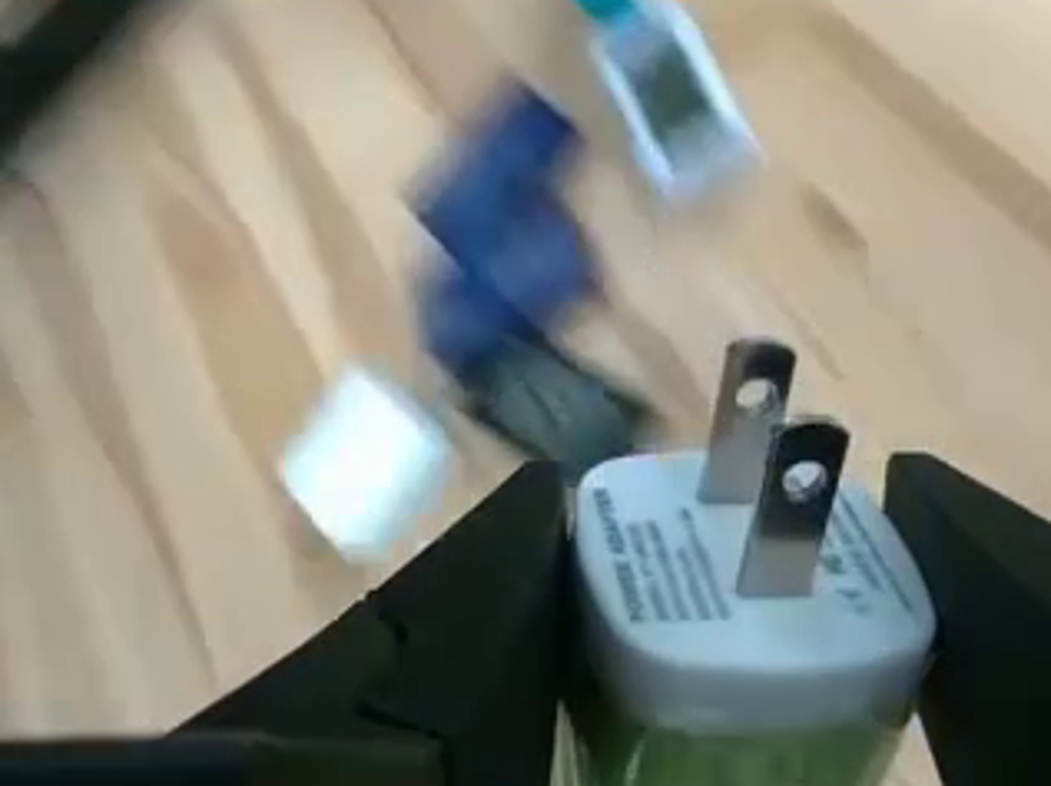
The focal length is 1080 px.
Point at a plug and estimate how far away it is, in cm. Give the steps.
Location: (747, 578)
Edges: (582, 630), (926, 652)
Apparent size = √((926 - 582)² + (652 - 630)²) = 345 px
True size ≈ 2.9 cm
Depth = focal length · true size / apparent size = 1080 · 2.9 / 345 = 9.1 cm
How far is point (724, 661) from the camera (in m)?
0.085
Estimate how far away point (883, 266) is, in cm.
31.0
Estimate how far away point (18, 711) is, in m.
0.426
